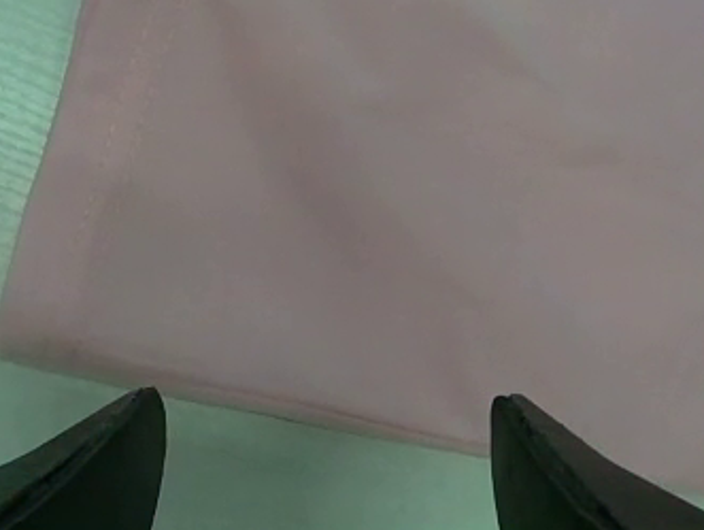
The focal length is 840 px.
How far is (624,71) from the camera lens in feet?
0.829

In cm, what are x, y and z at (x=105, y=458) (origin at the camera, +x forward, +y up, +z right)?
(11.4, -2.7, -3.4)

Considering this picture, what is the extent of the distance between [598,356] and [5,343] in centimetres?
16.3

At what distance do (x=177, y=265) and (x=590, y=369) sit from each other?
0.407 feet

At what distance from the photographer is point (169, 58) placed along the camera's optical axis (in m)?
0.206

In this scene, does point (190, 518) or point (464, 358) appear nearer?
point (190, 518)

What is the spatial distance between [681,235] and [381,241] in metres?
0.100

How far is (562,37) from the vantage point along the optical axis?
0.245 meters

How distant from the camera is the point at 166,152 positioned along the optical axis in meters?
0.205

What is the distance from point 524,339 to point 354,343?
0.052 m

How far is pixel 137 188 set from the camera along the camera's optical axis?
0.665ft

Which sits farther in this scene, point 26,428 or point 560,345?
point 560,345

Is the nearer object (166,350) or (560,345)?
(166,350)

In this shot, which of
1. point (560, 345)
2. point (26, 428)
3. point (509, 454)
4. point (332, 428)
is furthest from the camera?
point (560, 345)

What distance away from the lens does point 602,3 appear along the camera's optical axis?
0.821 ft

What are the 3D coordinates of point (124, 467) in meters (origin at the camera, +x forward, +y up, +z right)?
(0.122, -0.030, -0.034)

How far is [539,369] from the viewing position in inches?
9.45

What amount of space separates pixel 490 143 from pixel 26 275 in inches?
5.00

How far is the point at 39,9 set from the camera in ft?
0.644

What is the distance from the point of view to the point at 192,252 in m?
0.207

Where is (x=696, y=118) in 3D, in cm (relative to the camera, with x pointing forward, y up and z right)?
(26.1, 4.5, 10.7)

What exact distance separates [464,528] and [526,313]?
2.49 inches

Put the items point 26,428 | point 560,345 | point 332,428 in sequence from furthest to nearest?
point 560,345 → point 332,428 → point 26,428
